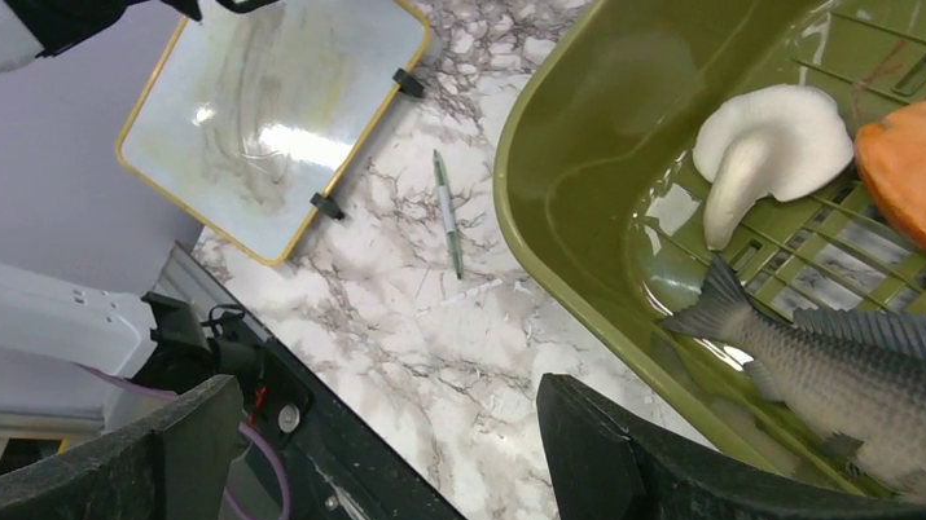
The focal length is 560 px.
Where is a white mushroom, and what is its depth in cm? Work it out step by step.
Location: (769, 136)
Edges: (711, 183), (837, 105)
Size in the image = sqrt((837 - 711)^2 + (183 - 105)^2) = 148 px
Actual size: about 7.8 cm
Distance from the camera = focal length * actual size / size in the image = 560 * 7.8 / 148 = 29.5 cm
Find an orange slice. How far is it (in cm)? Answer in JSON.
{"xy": [917, 170], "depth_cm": 26.5}
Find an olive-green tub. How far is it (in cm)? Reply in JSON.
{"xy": [569, 144], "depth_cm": 30.8}
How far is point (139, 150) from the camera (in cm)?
57.9
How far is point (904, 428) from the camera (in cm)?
24.5
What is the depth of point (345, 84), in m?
0.555
